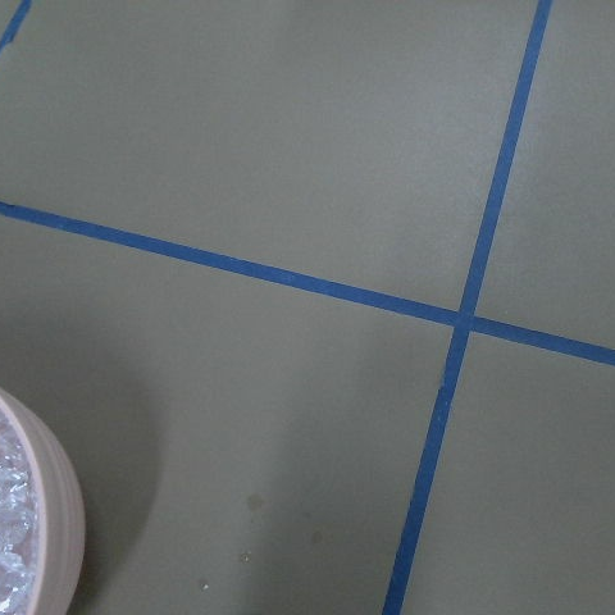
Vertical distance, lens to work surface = 37.1 cm
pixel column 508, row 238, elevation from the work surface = 0.0 cm
